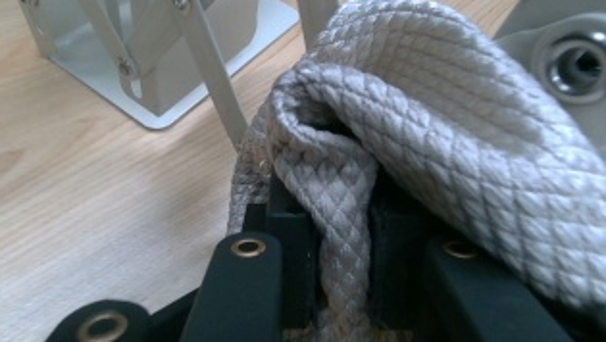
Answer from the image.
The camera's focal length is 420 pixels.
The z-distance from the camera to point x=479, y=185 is 0.068 metres.
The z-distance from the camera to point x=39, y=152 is 0.191 metres.
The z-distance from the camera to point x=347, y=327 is 0.084 metres.
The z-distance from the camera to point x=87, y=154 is 0.195 metres.
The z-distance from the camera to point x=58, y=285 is 0.163 metres.
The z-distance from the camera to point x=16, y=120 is 0.197 metres.
